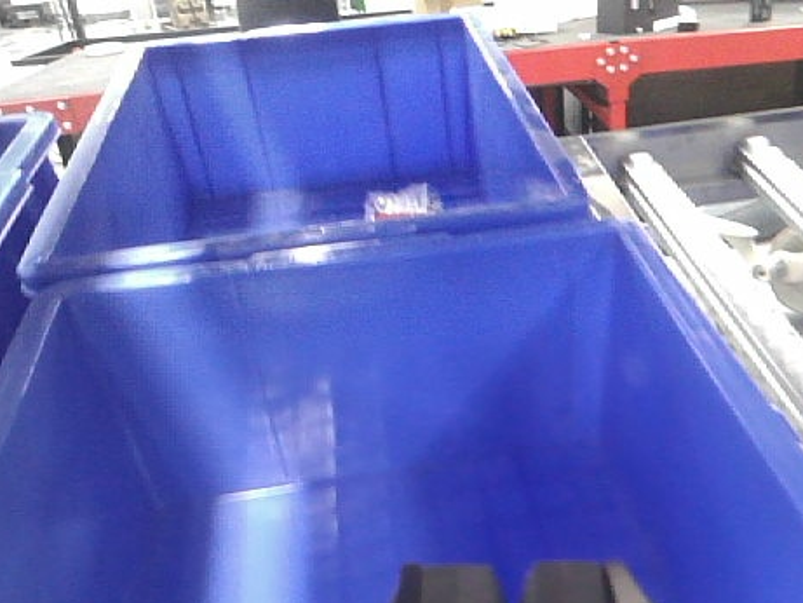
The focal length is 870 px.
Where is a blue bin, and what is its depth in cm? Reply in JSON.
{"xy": [239, 147], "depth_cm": 92.0}
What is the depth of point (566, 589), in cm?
10.8
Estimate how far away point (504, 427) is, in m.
0.586
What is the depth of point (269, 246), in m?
0.513
